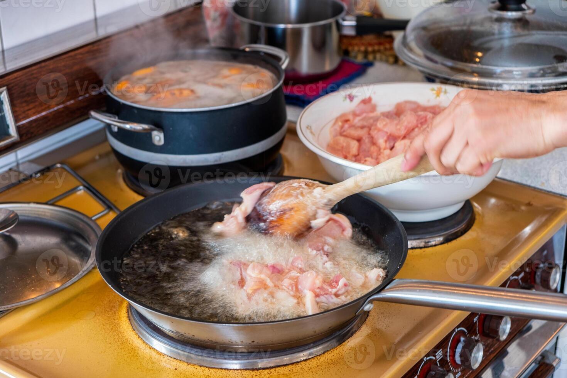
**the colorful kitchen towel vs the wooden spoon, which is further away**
The colorful kitchen towel

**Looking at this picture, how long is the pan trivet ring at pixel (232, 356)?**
20.0 cm

